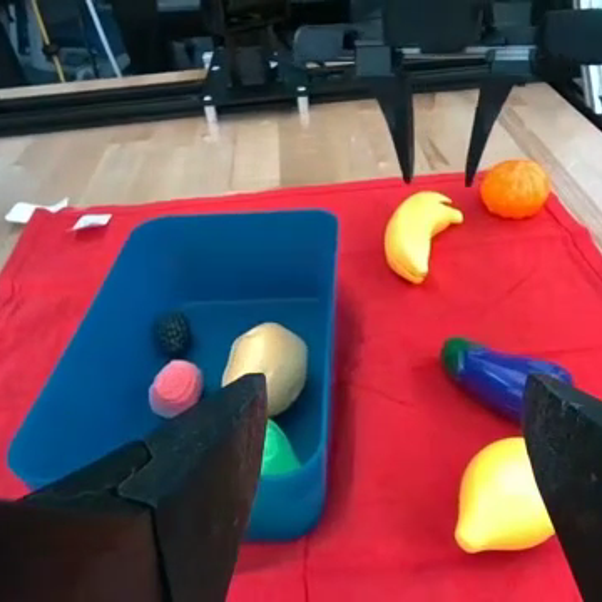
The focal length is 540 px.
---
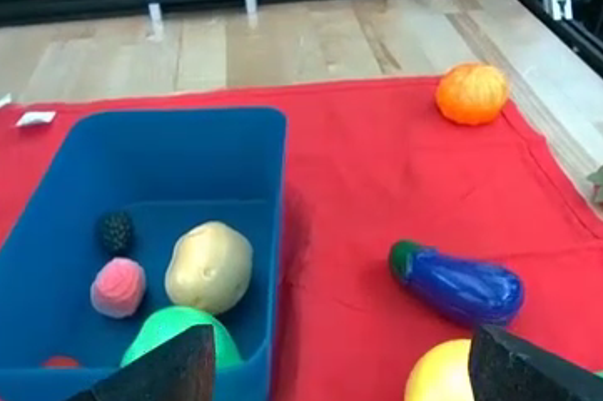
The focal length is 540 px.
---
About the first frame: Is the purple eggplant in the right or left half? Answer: right
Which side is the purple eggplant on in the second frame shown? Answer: right
